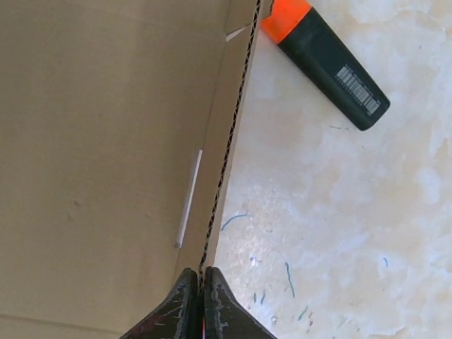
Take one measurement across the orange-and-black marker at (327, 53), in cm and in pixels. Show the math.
Actual size ≈ 2.6 cm
Edges: (306, 75), (341, 41)
Size in pixels = √((341 - 306)² + (75 - 41)²) = 49 px
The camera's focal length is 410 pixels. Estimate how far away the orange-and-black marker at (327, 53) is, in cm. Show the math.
Depth = focal length × actual size / size in pixels = 410 × 2.6 / 49 = 21.8 cm
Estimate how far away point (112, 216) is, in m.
0.239
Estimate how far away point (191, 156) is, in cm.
23.8
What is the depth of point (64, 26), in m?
0.218
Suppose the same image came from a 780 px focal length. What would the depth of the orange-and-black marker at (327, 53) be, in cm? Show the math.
Depth = focal length × actual size / size in pixels = 780 × 2.6 / 49 = 41.4 cm
